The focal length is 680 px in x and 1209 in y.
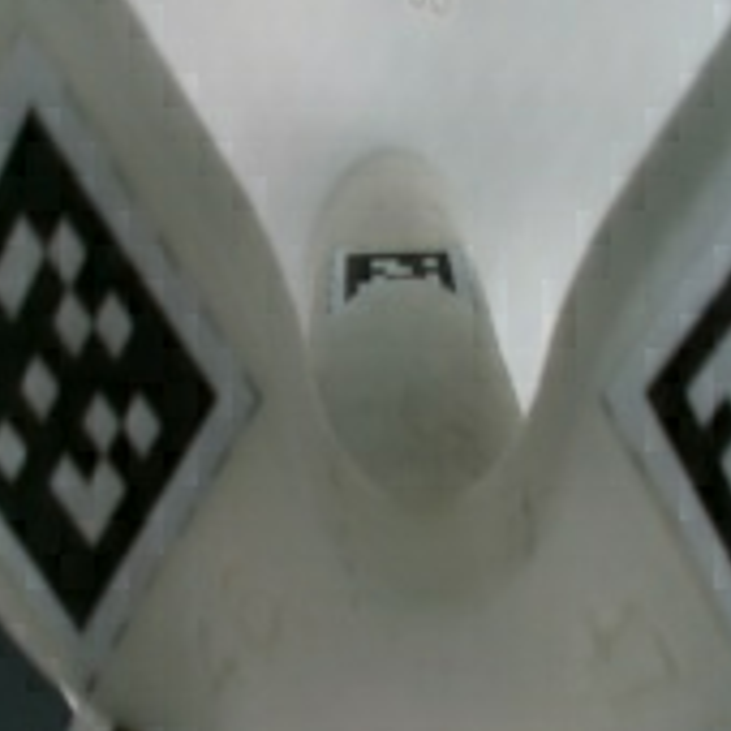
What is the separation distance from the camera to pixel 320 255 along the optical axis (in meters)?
0.152

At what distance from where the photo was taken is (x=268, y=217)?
16.7cm

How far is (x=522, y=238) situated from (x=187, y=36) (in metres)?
0.084

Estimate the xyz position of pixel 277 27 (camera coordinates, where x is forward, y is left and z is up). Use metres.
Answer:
(0.157, 0.020, 0.044)

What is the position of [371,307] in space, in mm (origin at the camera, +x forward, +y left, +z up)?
(105, -1, 5)

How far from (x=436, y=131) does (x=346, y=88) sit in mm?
22

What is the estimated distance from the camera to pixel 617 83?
160mm

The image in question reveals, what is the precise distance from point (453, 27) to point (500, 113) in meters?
0.016

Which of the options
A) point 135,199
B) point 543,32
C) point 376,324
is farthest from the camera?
point 543,32

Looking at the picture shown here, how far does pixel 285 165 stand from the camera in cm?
16.4

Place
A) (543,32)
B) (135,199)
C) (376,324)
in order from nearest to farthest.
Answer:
(135,199)
(376,324)
(543,32)

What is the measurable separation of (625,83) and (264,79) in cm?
8.5

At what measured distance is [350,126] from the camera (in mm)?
162

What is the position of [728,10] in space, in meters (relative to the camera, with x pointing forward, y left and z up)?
(0.156, -0.084, 0.046)

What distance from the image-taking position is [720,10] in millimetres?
156

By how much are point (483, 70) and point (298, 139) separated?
0.146ft

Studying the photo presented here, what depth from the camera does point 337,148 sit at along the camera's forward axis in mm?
163

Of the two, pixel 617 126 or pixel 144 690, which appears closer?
pixel 144 690

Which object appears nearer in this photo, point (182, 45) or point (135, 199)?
point (135, 199)

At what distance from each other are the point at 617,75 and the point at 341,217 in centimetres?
6.8

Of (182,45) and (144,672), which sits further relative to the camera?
(182,45)

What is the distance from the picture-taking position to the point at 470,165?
16.4 cm

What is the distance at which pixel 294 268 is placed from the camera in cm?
17.0
